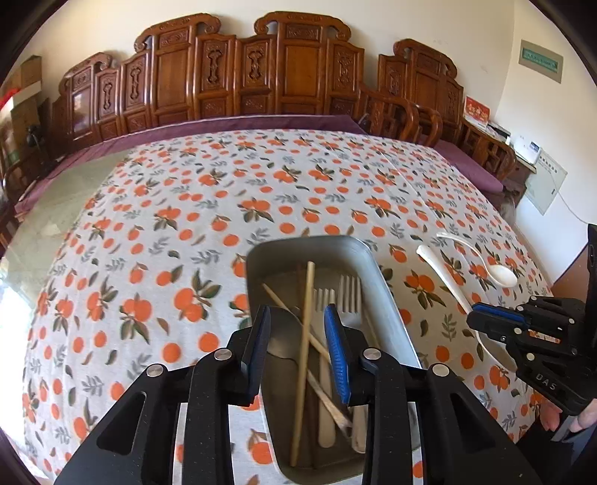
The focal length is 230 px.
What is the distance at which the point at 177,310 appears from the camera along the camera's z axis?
0.705 feet

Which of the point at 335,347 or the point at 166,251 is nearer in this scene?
the point at 335,347

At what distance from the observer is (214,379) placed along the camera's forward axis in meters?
0.062

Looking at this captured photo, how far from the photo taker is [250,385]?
0.067m

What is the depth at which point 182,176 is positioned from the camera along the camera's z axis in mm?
387

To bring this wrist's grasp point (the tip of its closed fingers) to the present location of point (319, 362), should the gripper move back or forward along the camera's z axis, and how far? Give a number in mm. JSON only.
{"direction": "forward", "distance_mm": 52}

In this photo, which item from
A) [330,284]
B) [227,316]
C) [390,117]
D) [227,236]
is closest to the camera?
[227,316]

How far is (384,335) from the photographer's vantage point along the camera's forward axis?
0.199 m

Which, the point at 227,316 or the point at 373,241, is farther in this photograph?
the point at 373,241

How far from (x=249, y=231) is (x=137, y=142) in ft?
3.293

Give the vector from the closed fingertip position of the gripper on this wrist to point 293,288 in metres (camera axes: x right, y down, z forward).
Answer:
(-0.005, 0.002, 0.113)

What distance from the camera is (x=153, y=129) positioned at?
0.911m

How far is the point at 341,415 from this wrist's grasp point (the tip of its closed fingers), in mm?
108

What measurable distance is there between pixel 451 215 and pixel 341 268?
299 millimetres

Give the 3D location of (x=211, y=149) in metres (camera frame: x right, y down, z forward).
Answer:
(-0.204, -0.245, 0.472)

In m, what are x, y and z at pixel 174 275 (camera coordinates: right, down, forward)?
(-0.146, 0.025, 0.243)

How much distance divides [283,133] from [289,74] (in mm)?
730

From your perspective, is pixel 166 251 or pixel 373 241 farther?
pixel 373 241

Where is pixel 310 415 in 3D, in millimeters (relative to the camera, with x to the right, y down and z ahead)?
(10, 135, 157)

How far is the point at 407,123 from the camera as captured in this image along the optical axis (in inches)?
26.63

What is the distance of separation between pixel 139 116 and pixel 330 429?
1.515 m

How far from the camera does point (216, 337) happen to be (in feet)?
0.664

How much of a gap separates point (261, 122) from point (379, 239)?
89.9 cm

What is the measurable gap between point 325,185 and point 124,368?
0.396m

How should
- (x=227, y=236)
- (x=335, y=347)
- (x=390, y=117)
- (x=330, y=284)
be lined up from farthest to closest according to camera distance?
(x=390, y=117), (x=227, y=236), (x=330, y=284), (x=335, y=347)

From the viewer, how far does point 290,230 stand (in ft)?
1.010

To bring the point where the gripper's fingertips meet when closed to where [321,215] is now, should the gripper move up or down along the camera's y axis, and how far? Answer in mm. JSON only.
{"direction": "up", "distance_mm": 91}
